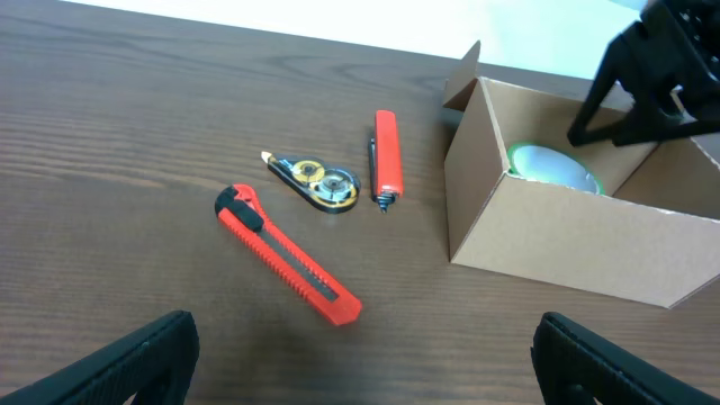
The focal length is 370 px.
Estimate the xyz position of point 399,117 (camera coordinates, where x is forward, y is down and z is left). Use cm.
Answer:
(44.2, -10.4, -4.4)

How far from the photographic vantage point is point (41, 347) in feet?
0.658

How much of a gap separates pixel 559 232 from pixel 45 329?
0.323 metres

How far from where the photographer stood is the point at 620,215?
0.749 feet

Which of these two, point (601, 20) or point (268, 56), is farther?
point (601, 20)

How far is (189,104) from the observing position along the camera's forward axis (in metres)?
0.384

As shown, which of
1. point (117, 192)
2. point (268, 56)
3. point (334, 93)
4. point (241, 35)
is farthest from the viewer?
point (241, 35)

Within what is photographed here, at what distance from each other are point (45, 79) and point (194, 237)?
272mm

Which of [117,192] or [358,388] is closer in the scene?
[358,388]

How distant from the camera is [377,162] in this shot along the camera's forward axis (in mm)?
322

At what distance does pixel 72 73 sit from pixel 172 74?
0.096 metres

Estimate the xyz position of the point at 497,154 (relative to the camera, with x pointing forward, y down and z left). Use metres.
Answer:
(0.246, -0.033, -0.090)

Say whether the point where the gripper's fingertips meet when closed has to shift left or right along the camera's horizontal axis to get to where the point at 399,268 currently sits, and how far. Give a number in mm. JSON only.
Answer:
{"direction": "right", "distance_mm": 29}

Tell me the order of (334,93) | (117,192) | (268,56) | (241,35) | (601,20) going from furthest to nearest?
(601,20)
(241,35)
(268,56)
(334,93)
(117,192)

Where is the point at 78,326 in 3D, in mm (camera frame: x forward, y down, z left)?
(211, 72, 167)

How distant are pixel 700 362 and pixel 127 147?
49.4 cm

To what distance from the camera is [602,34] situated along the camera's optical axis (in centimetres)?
60.0

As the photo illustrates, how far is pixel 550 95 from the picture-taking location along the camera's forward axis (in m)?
0.321

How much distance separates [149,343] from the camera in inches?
2.99

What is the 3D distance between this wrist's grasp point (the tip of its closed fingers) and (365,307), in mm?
163

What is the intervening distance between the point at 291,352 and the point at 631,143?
295mm

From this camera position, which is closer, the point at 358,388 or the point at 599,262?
the point at 358,388

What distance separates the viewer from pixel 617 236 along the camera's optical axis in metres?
0.244

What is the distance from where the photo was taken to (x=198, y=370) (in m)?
0.207

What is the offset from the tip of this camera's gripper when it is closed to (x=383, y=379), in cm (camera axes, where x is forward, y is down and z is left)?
(12.7, 7.4, -1.3)

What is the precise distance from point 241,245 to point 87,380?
21.6 centimetres

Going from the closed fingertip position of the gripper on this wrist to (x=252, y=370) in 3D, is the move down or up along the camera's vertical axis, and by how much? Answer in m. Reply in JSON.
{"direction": "down", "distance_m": 0.064}
